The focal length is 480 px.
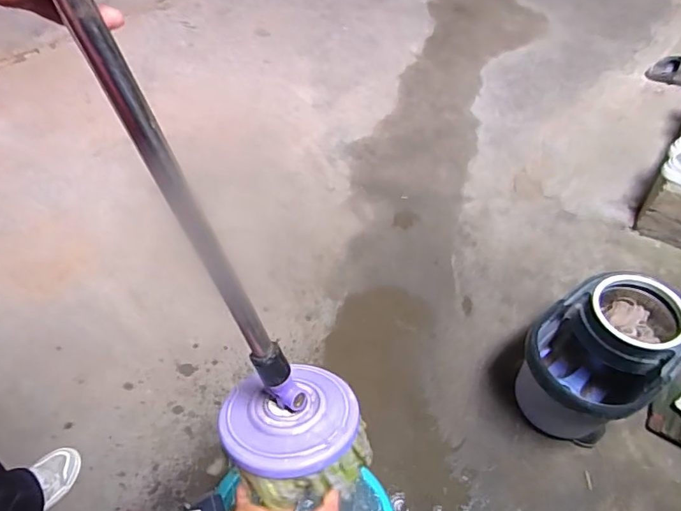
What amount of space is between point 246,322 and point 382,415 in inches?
38.17

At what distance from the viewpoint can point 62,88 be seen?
196.5 centimetres

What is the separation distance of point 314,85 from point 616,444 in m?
1.711

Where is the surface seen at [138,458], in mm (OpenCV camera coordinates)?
(-487, 488, 1111)

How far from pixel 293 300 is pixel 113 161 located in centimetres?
87.9

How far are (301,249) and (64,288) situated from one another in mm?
744

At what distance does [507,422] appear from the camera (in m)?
1.279

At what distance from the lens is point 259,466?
47.6cm

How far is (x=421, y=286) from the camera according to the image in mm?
1531

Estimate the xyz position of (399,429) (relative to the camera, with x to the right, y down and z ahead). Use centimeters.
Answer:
(15.5, 46.8, 128.9)

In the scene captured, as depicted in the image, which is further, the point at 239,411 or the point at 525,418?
the point at 525,418

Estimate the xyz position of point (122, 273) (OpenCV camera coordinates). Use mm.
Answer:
(-661, 54, 1411)

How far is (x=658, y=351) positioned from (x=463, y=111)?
1304 mm

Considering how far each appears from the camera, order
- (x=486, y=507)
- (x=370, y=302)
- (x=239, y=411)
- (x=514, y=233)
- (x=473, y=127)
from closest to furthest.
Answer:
(x=239, y=411)
(x=486, y=507)
(x=370, y=302)
(x=514, y=233)
(x=473, y=127)

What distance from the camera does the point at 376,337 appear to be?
1447 mm

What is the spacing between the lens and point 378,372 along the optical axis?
54.60 inches

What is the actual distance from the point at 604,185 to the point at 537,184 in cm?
25.2

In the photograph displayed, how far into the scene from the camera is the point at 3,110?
5.833ft

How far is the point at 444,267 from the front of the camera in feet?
5.109

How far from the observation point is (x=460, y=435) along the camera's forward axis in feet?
4.151

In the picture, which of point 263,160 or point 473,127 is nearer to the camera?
point 263,160

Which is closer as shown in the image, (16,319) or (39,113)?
(16,319)

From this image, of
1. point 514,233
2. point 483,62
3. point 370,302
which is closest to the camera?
point 370,302
